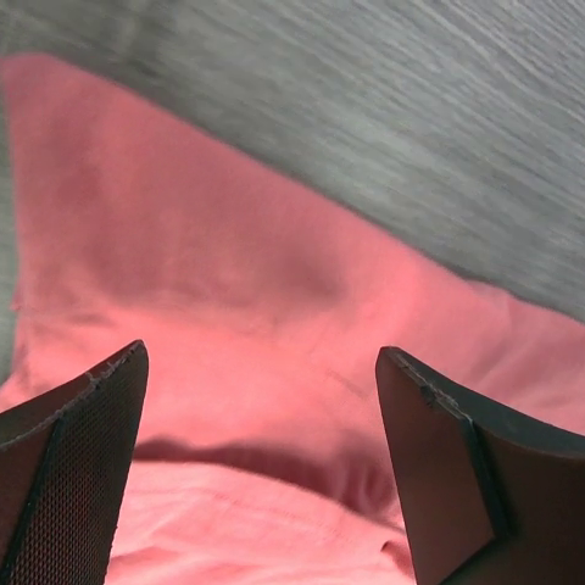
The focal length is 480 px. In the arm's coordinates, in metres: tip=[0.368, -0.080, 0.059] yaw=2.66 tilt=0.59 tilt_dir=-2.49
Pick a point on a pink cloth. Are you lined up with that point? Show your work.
Pink cloth: at (263, 297)
Where the gripper would land: (239, 310)
Error right in the picture ≈ 0.010 m
Error up in the picture ≈ 0.004 m
Picture right, in the arm's axes = (cos(yaw), sin(yaw)) = (cos(2.66), sin(2.66)) = (-0.886, 0.463)
Picture up, in the arm's axes = (-sin(yaw), cos(yaw)) = (-0.463, -0.886)
Move = error right × picture right + error up × picture up = 0.010 × (-0.886, 0.463) + 0.004 × (-0.463, -0.886) = (-0.011, 0.001) m
New position = tip + move = (0.368, -0.080) + (-0.011, 0.001) = (0.357, -0.079) m
Length of the move = √((-0.011)² + 0.001²) = 0.011 m
Lined up (within 0.02 m)? 0.011 < 0.02, so yes
